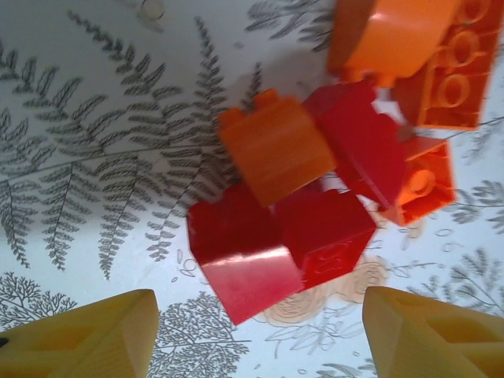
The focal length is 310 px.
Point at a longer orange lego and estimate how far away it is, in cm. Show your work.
Position in the image: (386, 38)
Edges: (331, 43), (439, 43)
Size in the image = 439 − 331 = 108 px
True size ≈ 4.0 cm
Depth = focal length × true size ÷ size in the image = 310 × 4.0 ÷ 108 = 11.5 cm
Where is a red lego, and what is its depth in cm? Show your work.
Position in the image: (361, 137)
Edges: (336, 85), (393, 205)
Size in the image = √((393 − 336)² + (205 − 85)²) = 133 px
True size ≈ 5.2 cm
Depth = focal length × true size ÷ size in the image = 310 × 5.2 ÷ 133 = 12.1 cm
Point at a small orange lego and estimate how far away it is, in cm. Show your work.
Position in the image: (279, 150)
Edges: (236, 165), (313, 120)
Size in the image = √((313 − 236)² + (165 − 120)²) = 89 px
True size ≈ 3.1 cm
Depth = focal length × true size ÷ size in the image = 310 × 3.1 ÷ 89 = 10.8 cm
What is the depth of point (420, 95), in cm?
12.3
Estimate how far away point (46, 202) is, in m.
0.118
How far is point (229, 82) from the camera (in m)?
0.124
